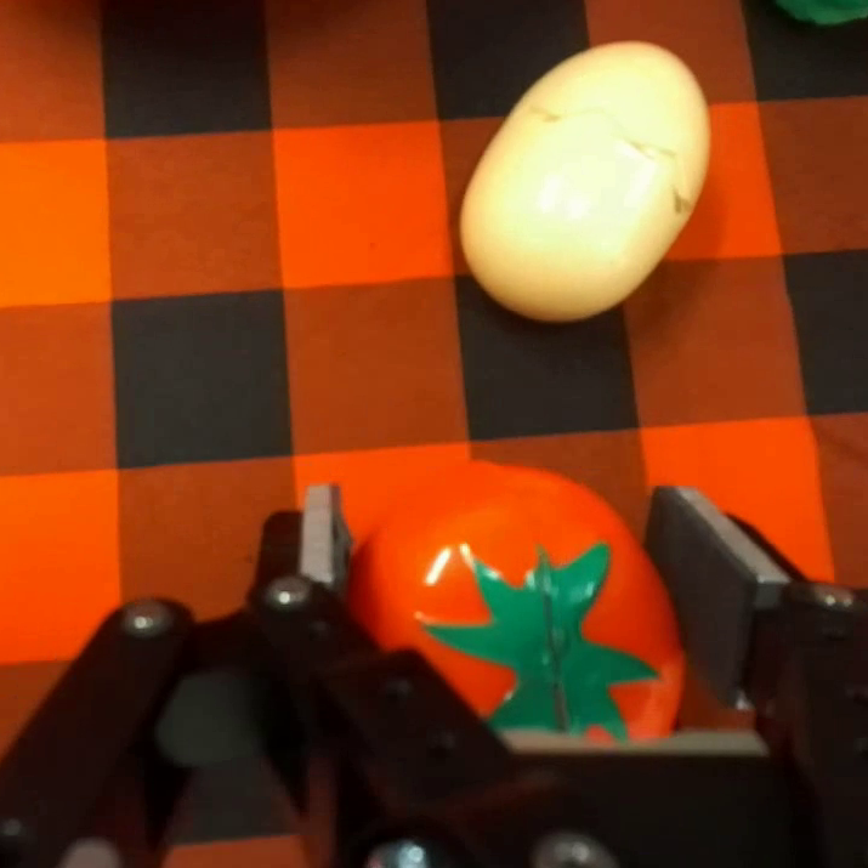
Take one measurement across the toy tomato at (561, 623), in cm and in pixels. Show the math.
True span ≈ 5.7 cm
Opposite edges: (398, 504), (677, 707)
Span in pixels = √((677 − 398)² + (707 − 504)²) = 345 px
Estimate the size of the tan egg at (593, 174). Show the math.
True span ≈ 6.1 cm
Opposite edges: (505, 306), (673, 55)
Span in pixels = √((673 − 505)² + (306 − 55)²) = 302 px
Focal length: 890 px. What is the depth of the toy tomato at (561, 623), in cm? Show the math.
Depth = focal length × true span ÷ span in pixels = 890 × 5.7 ÷ 345 = 14.7 cm
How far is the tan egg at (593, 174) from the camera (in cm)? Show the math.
Depth = focal length × true span ÷ span in pixels = 890 × 6.1 ÷ 302 = 18.0 cm
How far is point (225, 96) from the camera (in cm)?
21.7
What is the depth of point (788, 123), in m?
0.221
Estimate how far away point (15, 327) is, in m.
0.206
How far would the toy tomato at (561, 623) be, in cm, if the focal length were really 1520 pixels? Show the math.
Depth = focal length × true span ÷ span in pixels = 1520 × 5.7 ÷ 345 = 25.1 cm
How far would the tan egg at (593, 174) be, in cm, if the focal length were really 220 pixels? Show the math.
Depth = focal length × true span ÷ span in pixels = 220 × 6.1 ÷ 302 = 4.4 cm
